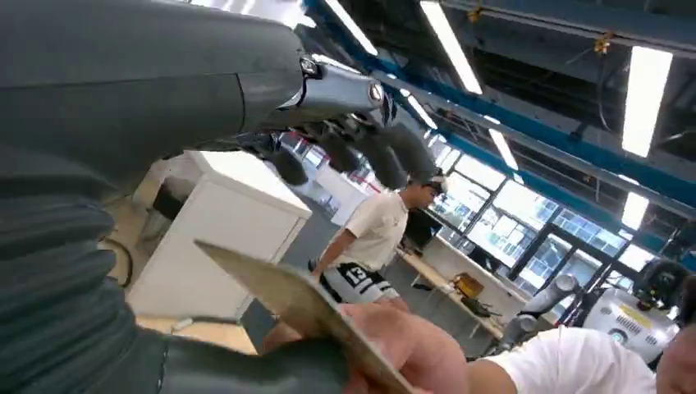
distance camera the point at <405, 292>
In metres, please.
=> 2.075 metres
